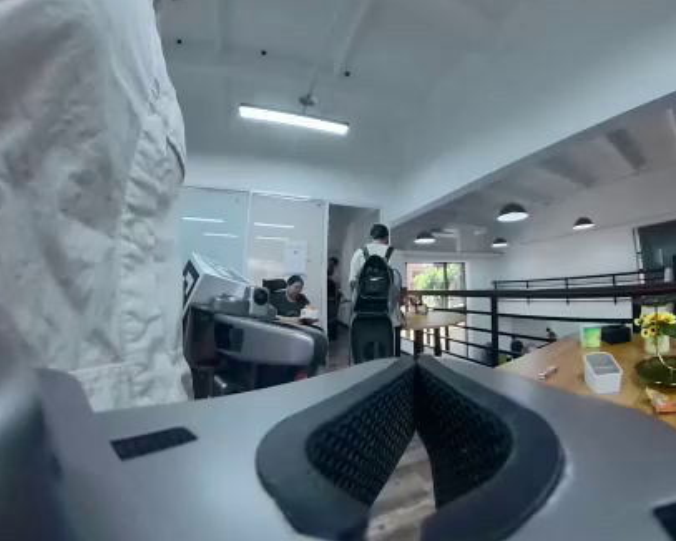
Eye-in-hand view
Along the camera's viewing axis, the point at (303, 269) is 3.71 m out.
Along the camera's viewing axis, the point at (411, 214) is 3.62 m out.
Along the camera's viewing axis, the point at (316, 206) is 3.81 m out.
Along the camera's viewing axis, the point at (392, 37) is 2.05 m out.
Along the camera's viewing axis, the point at (479, 60) is 2.00 m out.
Along the camera's viewing axis, the point at (537, 19) is 1.15 m out.
Measured point to point, the point at (372, 269) and the point at (316, 206) are 2.28 m apart.
